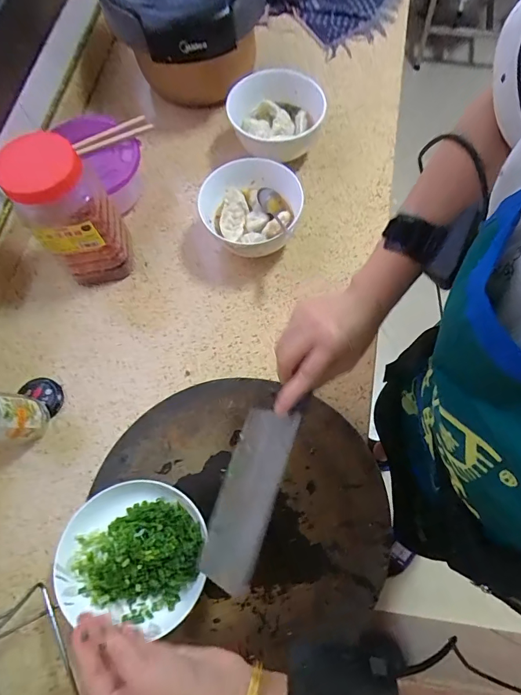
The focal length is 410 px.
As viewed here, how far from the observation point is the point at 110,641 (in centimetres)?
32.0

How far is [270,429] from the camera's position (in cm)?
41.0

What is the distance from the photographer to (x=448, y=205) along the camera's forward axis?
1.263 feet

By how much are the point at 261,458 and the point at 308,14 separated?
38.85 inches

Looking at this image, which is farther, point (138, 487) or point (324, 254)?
point (324, 254)

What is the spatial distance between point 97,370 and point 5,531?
244 mm

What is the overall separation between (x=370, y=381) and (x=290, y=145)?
42.6 centimetres

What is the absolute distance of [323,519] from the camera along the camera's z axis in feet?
1.548

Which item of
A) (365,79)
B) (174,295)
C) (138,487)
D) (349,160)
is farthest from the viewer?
(365,79)

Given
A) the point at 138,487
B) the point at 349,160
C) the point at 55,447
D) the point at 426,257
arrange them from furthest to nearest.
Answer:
the point at 349,160, the point at 55,447, the point at 138,487, the point at 426,257

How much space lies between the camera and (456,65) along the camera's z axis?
2258 millimetres

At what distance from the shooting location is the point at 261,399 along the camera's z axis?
1.789ft

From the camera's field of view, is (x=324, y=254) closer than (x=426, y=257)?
No

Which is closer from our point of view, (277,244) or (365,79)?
(277,244)

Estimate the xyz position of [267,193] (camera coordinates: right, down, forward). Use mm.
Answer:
(15, -239, 686)

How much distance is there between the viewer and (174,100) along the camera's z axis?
0.852 metres

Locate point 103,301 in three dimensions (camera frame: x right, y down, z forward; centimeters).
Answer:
(-24.6, -6.6, 69.4)

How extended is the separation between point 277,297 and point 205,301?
0.378 feet

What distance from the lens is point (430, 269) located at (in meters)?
0.377

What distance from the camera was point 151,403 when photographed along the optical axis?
2.001ft

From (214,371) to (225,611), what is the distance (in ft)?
1.042

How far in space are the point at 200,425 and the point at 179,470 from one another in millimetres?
62

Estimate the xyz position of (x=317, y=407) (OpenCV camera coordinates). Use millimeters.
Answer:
(75, 80, 513)
